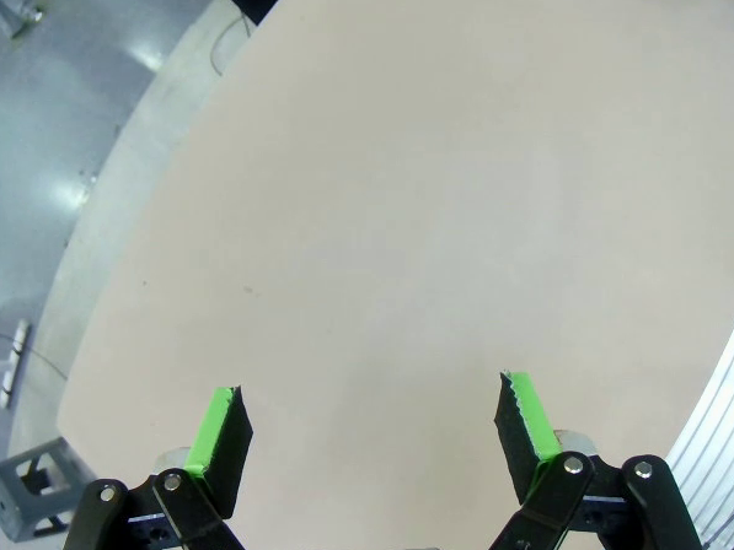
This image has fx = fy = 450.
Tell me by how much the surface at (51,242) is farther from the camera than the surface at (435,141).
Answer:
47.1 inches
The surface at (679,48) — depth?
Answer:
14.1 inches
Estimate depth: the surface at (175,178).
Answer:
18.2 inches
In this picture, how far from the camera is the surface at (130,109)?
Answer:
61.2 inches
Would you say the surface at (82,305) or the surface at (706,17) is farther from the camera?
Answer:
the surface at (82,305)
Please determine how far apart the surface at (435,141) and the surface at (130,109) are.
Answer:
64.4 inches
